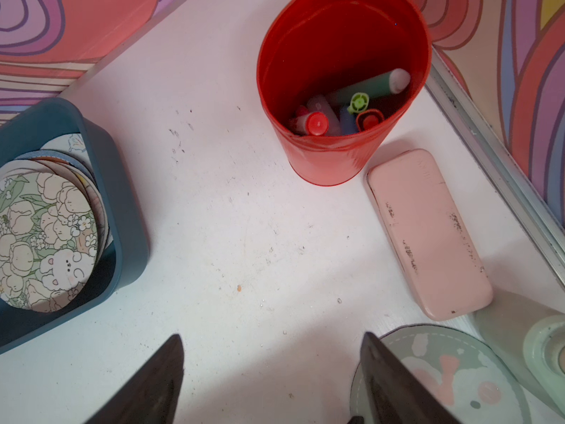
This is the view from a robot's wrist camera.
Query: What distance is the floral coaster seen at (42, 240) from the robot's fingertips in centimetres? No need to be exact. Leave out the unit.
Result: 39
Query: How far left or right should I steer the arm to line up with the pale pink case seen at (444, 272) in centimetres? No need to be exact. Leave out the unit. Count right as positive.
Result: 17
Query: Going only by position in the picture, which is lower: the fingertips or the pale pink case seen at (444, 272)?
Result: the fingertips
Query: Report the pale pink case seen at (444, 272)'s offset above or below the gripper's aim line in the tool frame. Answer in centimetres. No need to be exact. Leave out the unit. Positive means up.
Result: -7
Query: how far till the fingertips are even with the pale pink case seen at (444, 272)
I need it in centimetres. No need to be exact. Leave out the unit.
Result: 13
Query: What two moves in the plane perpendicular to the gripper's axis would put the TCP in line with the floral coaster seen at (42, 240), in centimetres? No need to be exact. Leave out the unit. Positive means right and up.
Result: -32, -9
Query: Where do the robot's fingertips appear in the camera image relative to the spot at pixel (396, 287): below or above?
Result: below
